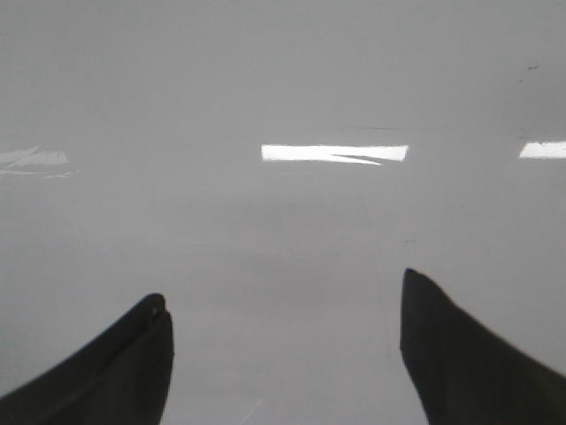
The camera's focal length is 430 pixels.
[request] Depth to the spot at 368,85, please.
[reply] The z-distance from the camera to the spot at 368,85 is 37.5 centimetres.
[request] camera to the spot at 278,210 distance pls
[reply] The camera is separated from the spot at 278,210 by 38.7 centimetres.
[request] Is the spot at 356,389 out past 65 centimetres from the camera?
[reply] No.
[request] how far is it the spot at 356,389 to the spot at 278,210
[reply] The vector from the spot at 356,389 to the spot at 278,210 has a length of 17.5 centimetres.
